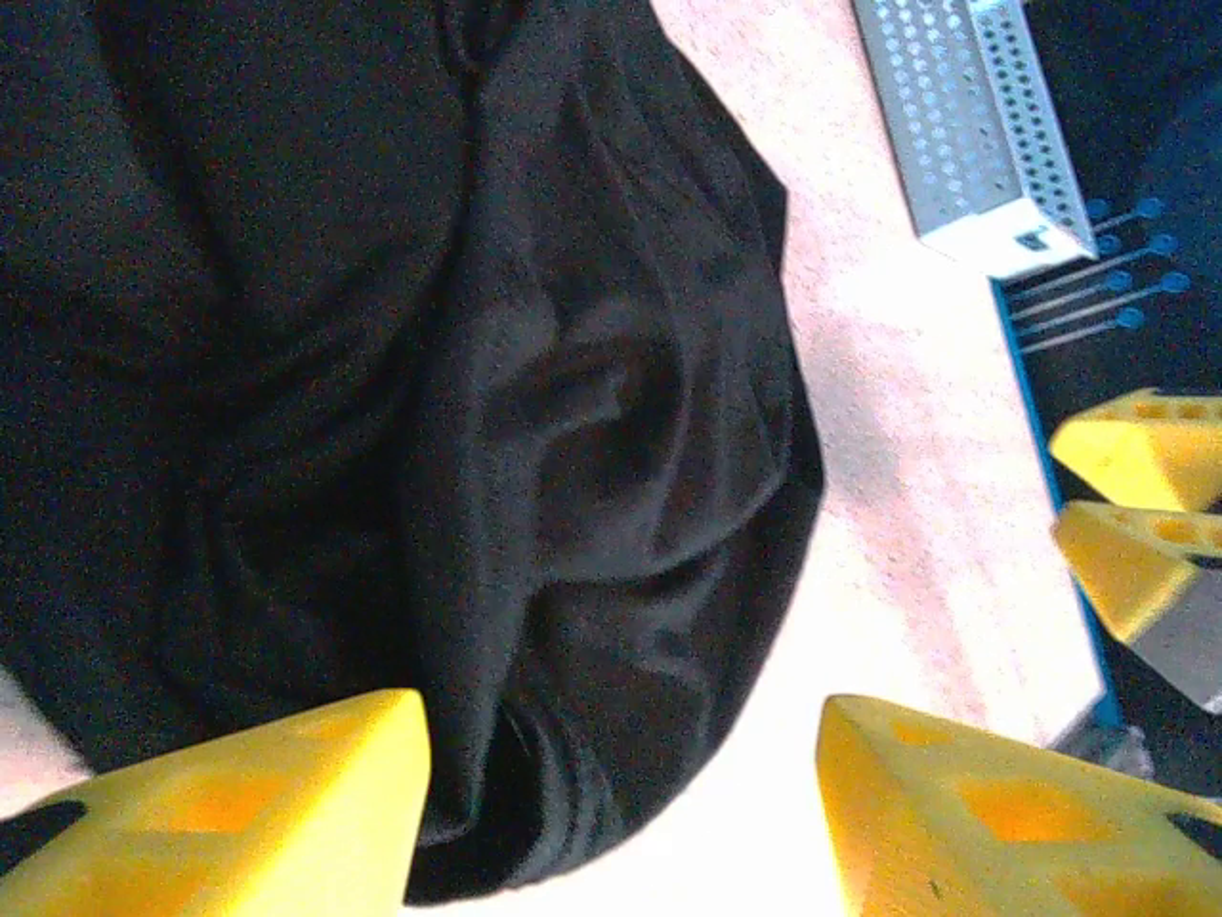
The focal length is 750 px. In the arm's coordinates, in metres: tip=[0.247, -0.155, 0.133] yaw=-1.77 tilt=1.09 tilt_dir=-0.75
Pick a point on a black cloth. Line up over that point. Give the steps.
Black cloth: pixel (401, 377)
Going straight down, the gripper lands at: (260, 740)
Gap right in the picture: about 0.001 m
Gap up in the picture: about 0.078 m
Picture right, in the arm's axes = (cos(yaw), sin(yaw)) = (cos(-1.77), sin(-1.77)) = (-0.198, -0.980)
Picture up, in the arm's axes = (-sin(yaw), cos(yaw)) = (0.980, -0.198)
Move = gap right * picture right + gap up * picture up = 0.001 * (-0.198, -0.980) + 0.078 * (0.980, -0.198) = (0.076, -0.016) m
New position = tip + move = (0.247, -0.155) + (0.076, -0.016) = (0.323, -0.171) m
Length of the move = sqrt(0.076^2 + (-0.016)^2) = 0.078 m
Lined up already (within 0.02 m)? 0.078 >= 0.02, so no
